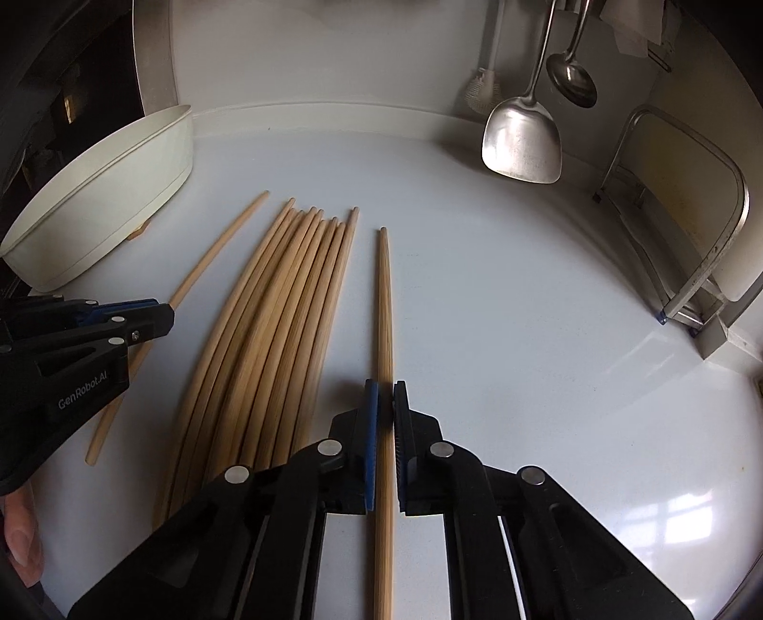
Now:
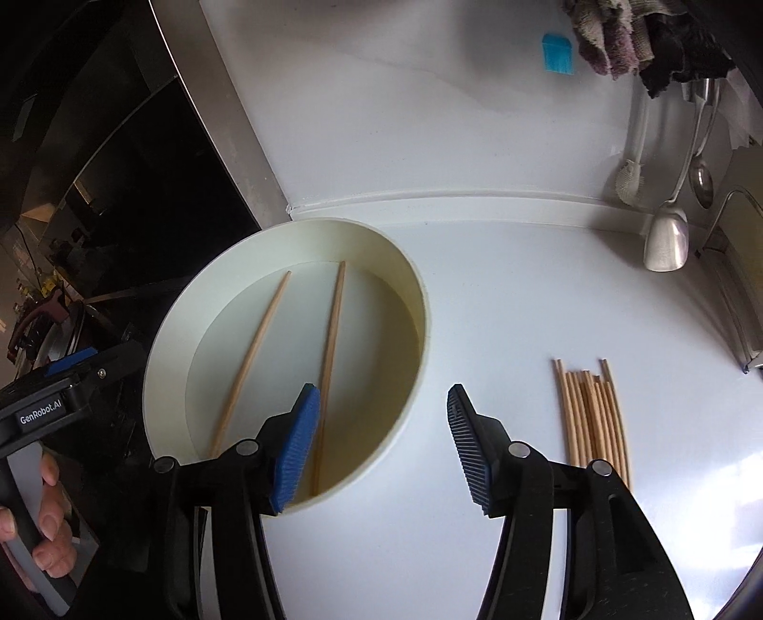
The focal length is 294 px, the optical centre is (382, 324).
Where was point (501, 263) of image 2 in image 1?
[305, 147]
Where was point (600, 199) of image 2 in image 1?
[450, 112]
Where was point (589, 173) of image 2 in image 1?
[435, 84]
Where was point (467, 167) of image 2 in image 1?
[309, 78]
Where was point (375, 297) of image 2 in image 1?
hidden
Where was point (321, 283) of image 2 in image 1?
hidden
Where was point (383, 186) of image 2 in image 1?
[244, 98]
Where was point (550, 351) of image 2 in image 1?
[291, 198]
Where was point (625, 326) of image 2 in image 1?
[420, 198]
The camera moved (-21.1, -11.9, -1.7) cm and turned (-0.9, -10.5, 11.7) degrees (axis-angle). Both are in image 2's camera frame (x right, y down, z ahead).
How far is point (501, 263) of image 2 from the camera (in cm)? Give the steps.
In image 1: (305, 147)
Lens distortion: too large to triangulate
Depth by eye ≈ 31.1 cm
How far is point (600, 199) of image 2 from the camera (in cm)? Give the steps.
In image 1: (450, 112)
Lens distortion: too large to triangulate
Depth by eye ≈ 28.8 cm
